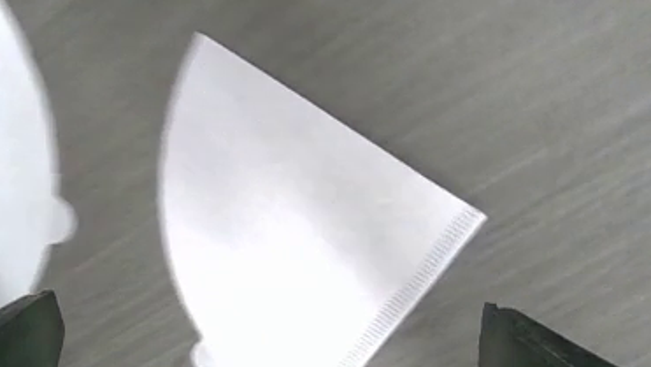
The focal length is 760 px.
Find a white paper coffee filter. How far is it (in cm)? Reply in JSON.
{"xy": [314, 236], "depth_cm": 28.0}
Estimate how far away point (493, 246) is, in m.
0.275
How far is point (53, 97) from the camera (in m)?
0.276
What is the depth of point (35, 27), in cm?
26.8
